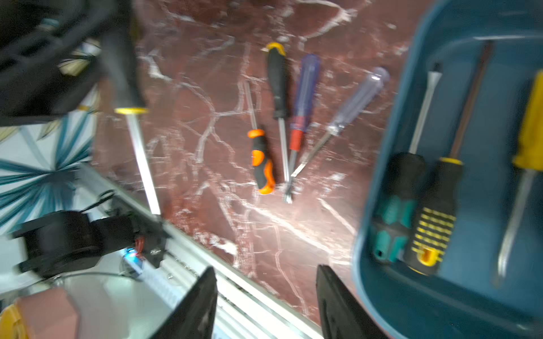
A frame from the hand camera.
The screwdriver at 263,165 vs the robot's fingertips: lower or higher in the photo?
higher
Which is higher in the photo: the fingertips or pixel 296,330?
the fingertips
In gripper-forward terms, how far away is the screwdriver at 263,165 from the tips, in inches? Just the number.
6.0
